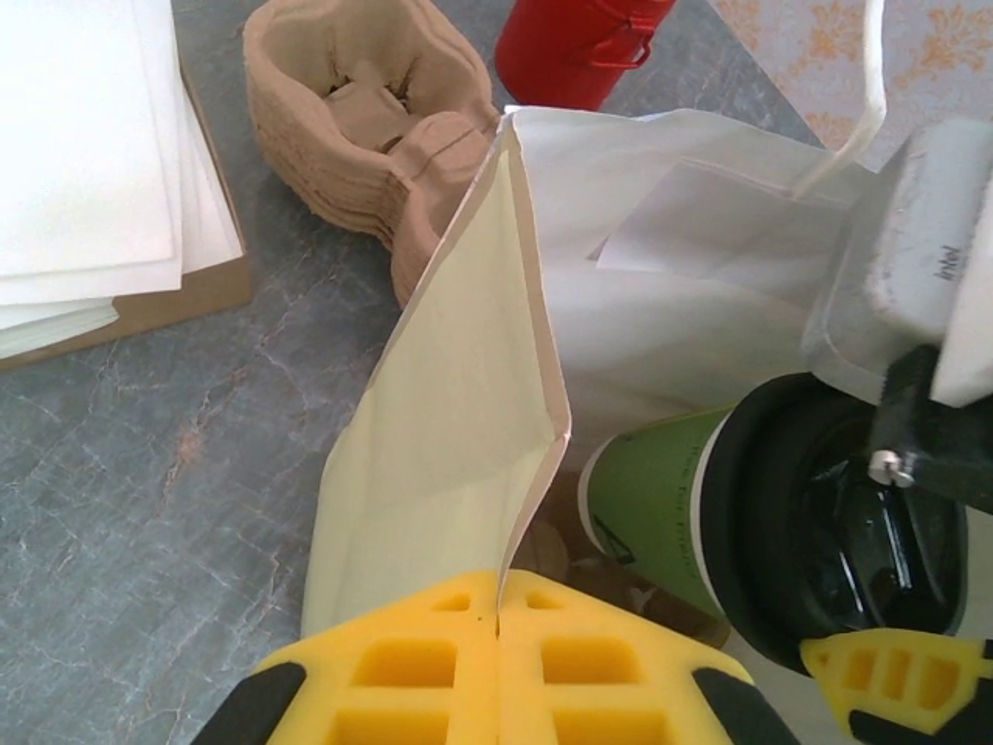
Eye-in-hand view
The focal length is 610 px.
Question: If the gripper closed right now aiming at the takeout coffee at column 660, row 505, on which side of the gripper, from the camera's view, would the takeout coffee at column 660, row 505 be left behind, left or right?
Answer: Right.

Question: To close the horizontal gap between the takeout coffee at column 660, row 505 and the gripper by moving only the takeout coffee at column 660, row 505, should it be shifted left or right?
Answer: Left.

